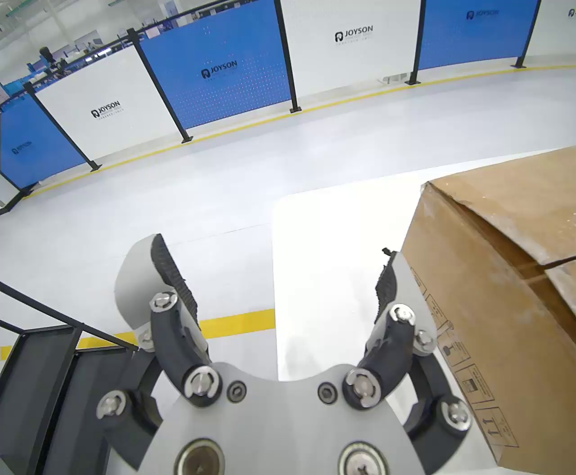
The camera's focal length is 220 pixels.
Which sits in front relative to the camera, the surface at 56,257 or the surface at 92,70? the surface at 56,257
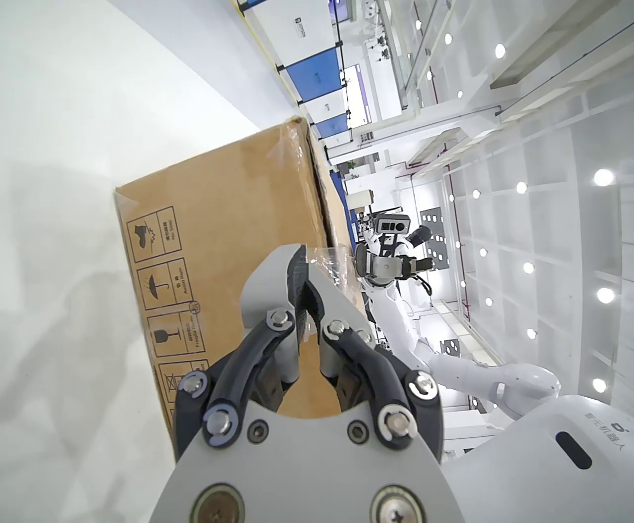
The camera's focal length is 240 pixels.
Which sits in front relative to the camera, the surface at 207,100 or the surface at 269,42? the surface at 207,100
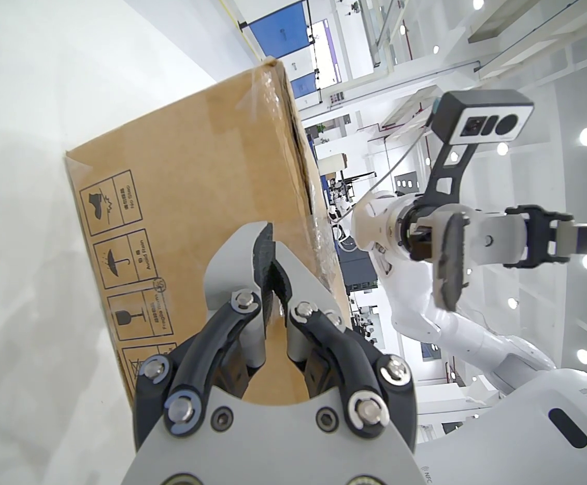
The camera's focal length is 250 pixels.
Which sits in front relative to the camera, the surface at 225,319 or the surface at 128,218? the surface at 225,319
